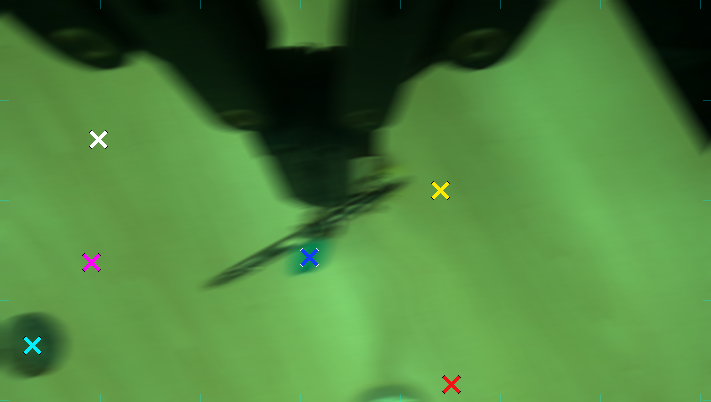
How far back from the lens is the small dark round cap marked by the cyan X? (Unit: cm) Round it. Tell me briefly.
Roughly 28 cm from the viewpoint.
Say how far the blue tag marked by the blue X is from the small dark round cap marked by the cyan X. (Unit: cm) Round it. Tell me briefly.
Roughly 23 cm in a straight line.
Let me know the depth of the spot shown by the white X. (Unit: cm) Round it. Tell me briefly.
28 cm or so.
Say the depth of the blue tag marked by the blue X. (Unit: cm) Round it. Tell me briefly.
27 cm from the camera.
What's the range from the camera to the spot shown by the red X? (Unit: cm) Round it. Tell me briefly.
Close to 27 cm.
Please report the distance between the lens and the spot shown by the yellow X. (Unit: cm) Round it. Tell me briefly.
Roughly 27 cm from the viewpoint.
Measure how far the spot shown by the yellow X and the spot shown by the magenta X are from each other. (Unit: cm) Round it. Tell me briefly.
About 27 cm, straight-line.
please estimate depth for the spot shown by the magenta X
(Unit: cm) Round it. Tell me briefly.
Close to 28 cm.
